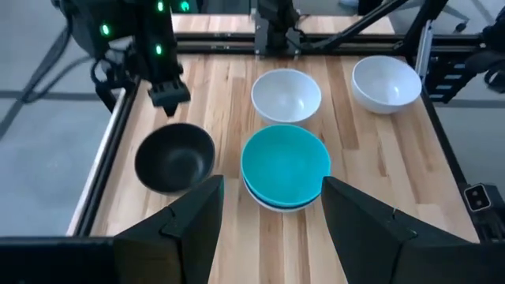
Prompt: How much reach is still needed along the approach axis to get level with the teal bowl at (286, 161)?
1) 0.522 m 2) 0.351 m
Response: 2) 0.351 m

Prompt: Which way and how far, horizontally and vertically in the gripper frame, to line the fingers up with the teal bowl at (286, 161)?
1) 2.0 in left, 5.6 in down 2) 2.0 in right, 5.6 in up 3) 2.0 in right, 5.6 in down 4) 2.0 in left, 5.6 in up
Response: 3) 2.0 in right, 5.6 in down

